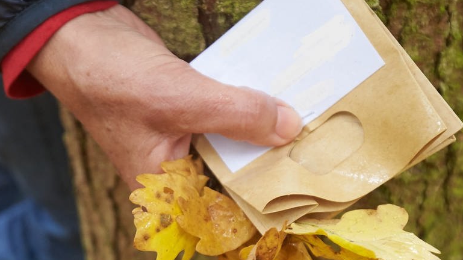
[request] For this image, determine the depth of point (x=172, y=6). Answer in m.
[reply] roughly 0.620 meters
[request] For this image, determine the depth of the yellow oak leaf @ (x=374, y=236). Answer in m.
[reply] roughly 0.533 meters
[request] For this image, determine the depth of point (x=385, y=104). Answer in m.
[reply] roughly 0.568 meters
[request] For this image, determine the depth of point (x=154, y=92). Answer in m.
[reply] roughly 0.555 meters
[request] For this image, determine the depth of point (x=74, y=257). Answer in m.
[reply] roughly 1.018 meters
[request] how far between the yellow oak leaf @ (x=374, y=236) and point (x=172, y=6)
Answer in m.
[reply] roughly 0.223 meters
